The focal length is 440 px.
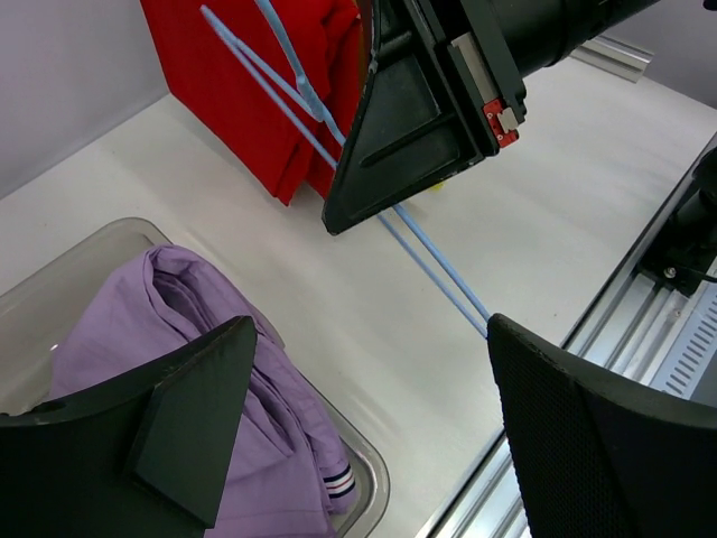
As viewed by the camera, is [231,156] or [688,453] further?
[231,156]

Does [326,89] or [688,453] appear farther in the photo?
[326,89]

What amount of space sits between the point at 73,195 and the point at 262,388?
466mm

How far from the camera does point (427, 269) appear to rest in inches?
21.91

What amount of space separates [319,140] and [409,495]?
1.202 feet

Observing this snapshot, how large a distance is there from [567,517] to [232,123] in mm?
541

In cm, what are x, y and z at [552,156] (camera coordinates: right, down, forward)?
(27.8, -16.7, 64.2)

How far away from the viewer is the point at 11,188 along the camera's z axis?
63.9 cm

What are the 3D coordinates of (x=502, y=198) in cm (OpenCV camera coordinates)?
(19.2, -9.8, 60.7)

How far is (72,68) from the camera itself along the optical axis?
61.4 cm

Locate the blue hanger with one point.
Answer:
(437, 260)

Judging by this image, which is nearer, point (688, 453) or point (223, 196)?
point (688, 453)

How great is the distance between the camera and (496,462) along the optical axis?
0.447m

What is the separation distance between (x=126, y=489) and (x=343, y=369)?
43.4cm

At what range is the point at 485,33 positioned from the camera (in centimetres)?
17.1

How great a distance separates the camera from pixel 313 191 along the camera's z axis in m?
0.619

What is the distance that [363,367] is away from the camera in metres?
0.501

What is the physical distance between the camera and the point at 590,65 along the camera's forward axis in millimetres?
736
